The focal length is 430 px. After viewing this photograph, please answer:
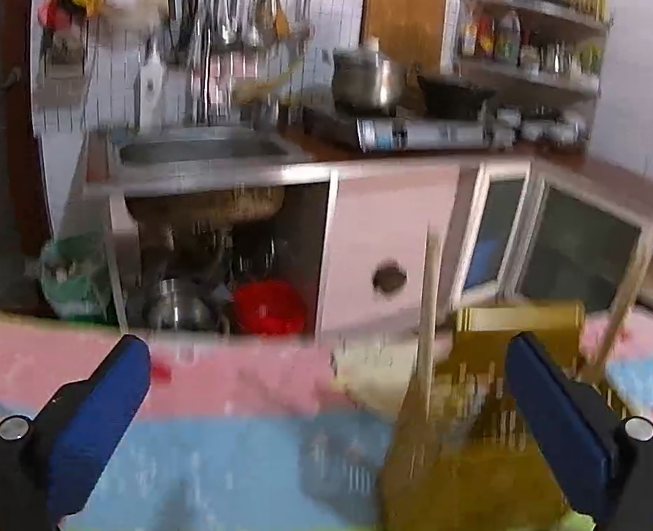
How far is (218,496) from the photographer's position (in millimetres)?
289

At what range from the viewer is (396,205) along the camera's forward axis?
1.327 m

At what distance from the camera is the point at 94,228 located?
1403mm

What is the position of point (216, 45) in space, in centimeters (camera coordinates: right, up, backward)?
(-34.9, 68.2, -120.4)

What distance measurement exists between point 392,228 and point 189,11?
962 millimetres

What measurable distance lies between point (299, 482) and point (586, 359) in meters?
0.239

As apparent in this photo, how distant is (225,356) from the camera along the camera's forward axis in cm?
42.1

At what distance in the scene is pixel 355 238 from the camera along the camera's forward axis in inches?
51.24

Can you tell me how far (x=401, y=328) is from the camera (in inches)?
64.69

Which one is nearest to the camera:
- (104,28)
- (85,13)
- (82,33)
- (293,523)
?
(293,523)

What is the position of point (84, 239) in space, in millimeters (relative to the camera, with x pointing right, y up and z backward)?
(-830, 69, -1319)

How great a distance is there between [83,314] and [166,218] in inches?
15.46

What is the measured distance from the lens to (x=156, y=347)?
417mm

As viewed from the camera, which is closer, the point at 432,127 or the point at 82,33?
the point at 82,33

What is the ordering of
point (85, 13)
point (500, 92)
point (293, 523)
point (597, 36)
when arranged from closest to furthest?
point (293, 523)
point (85, 13)
point (597, 36)
point (500, 92)

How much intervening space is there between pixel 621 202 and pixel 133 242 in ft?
5.694

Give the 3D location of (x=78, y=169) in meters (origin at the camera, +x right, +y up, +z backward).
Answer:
(-0.847, 0.308, -1.276)

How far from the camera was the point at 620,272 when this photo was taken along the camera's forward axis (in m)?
1.272

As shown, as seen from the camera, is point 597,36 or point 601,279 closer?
point 601,279

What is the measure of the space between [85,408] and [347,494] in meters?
0.279

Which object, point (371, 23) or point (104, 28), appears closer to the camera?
point (104, 28)

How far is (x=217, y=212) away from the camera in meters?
1.073

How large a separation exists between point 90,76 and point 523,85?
6.573ft
